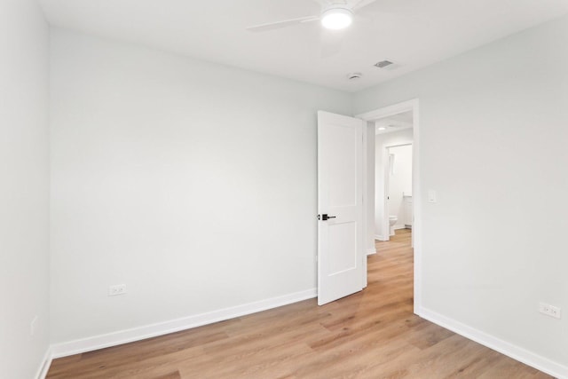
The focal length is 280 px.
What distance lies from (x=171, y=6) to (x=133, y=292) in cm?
234

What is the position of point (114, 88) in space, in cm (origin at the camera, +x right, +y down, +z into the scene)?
(-148, -88, 246)

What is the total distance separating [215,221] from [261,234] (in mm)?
564

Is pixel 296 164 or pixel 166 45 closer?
pixel 166 45

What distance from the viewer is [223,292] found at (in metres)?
2.95

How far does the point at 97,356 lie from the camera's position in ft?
7.48

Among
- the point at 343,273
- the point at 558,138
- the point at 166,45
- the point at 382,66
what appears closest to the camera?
the point at 558,138

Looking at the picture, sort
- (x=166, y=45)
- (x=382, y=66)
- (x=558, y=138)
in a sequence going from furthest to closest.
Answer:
(x=382, y=66), (x=166, y=45), (x=558, y=138)

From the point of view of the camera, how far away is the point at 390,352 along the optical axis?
2.36 meters

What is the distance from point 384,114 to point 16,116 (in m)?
3.38

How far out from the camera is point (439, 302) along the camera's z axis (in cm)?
288

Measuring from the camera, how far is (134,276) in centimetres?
253

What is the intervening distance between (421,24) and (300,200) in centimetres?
209

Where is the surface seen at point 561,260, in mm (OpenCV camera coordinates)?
(2039, 522, 2072)

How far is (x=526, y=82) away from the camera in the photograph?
2.24m

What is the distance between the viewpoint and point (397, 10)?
6.59ft

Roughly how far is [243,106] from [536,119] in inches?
101

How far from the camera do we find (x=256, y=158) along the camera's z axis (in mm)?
3135

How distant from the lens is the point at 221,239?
9.63ft

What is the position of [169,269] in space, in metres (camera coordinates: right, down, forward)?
(-1.08, 0.76, 2.67)

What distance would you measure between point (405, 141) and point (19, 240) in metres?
6.85

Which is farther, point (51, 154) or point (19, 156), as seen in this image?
point (51, 154)

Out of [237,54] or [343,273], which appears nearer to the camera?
[237,54]
